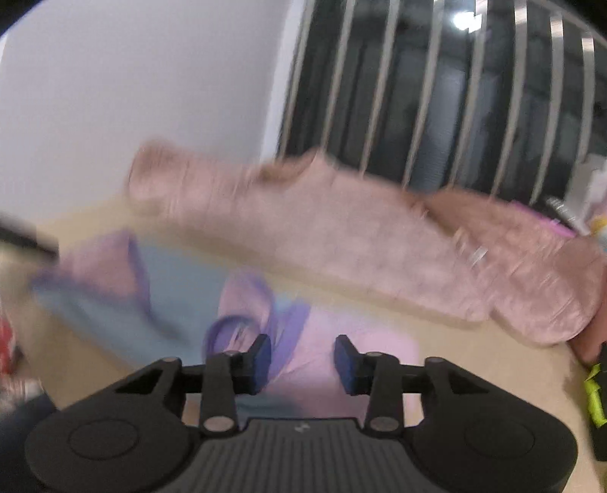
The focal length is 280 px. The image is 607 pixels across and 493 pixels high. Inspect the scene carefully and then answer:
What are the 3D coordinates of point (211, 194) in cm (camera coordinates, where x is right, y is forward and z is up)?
(-17.5, 49.1, 14.8)

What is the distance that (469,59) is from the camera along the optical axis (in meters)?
0.585

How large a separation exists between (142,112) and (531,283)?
0.843m

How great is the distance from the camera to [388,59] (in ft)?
2.028

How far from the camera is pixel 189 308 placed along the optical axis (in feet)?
0.760

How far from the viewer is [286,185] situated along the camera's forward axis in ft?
2.421

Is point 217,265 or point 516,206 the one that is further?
point 516,206

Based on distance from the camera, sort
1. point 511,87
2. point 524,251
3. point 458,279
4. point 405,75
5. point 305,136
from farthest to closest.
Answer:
point 305,136, point 405,75, point 511,87, point 524,251, point 458,279

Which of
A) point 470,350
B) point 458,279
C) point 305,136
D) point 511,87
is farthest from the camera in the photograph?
point 305,136

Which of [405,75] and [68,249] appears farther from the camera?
[405,75]

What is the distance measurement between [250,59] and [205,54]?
0.207 meters

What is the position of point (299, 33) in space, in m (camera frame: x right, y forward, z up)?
(-0.019, 0.737, 0.861)

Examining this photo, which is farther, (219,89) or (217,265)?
(219,89)

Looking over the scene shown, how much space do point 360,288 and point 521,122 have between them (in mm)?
778

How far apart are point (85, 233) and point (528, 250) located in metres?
0.802

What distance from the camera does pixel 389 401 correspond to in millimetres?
66

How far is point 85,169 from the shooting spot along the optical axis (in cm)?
39.6

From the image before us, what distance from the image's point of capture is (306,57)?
0.751m

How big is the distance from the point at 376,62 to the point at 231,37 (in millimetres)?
455

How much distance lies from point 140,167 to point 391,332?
1.966 ft

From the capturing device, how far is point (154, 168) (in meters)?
0.560

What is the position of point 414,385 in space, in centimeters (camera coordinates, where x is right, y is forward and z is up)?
(3.7, 8.5, -3.8)

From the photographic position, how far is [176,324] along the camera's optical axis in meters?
0.211
